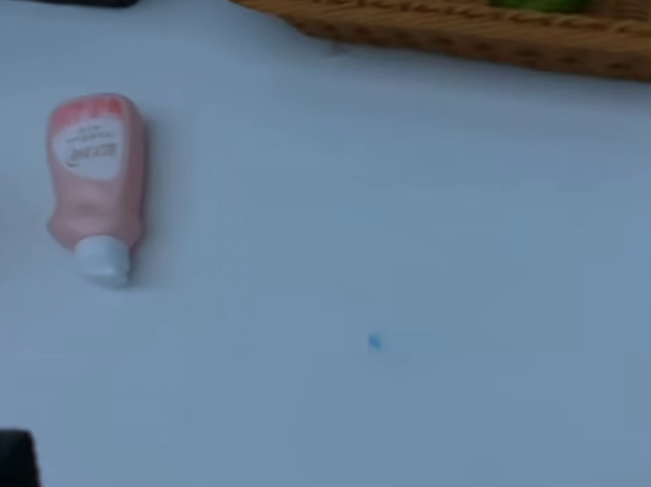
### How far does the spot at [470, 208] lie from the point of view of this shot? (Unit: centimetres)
~47.7 centimetres

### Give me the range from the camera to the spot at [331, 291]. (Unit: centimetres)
~46.6 centimetres

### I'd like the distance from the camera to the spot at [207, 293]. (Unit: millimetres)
~479 millimetres

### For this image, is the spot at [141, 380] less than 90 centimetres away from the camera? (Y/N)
Y

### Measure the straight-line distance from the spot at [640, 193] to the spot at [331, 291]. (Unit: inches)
~6.7 inches

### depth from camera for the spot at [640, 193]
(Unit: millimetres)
~465 millimetres

